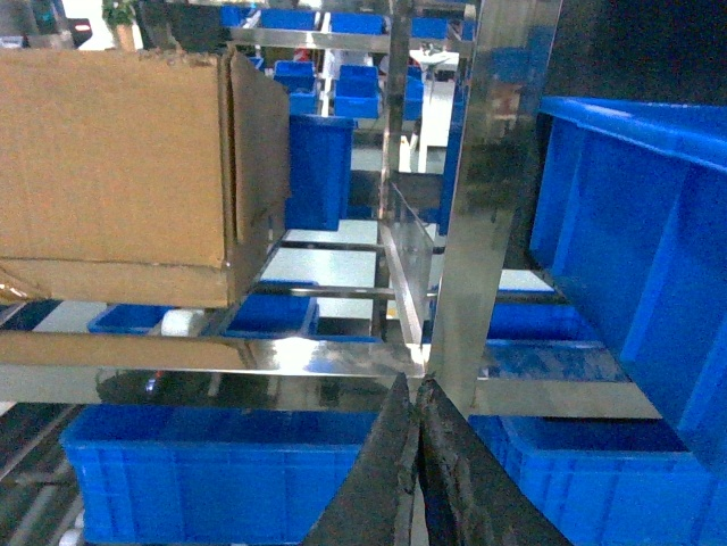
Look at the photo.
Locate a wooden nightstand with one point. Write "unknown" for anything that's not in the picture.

unknown

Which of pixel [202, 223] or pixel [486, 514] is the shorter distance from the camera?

Pixel [486, 514]

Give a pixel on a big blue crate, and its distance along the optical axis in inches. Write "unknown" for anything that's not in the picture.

[635, 251], 12.5 inches

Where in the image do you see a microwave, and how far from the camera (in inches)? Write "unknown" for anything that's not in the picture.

unknown

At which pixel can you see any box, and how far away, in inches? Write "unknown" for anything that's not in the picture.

[124, 171], 13.2 inches

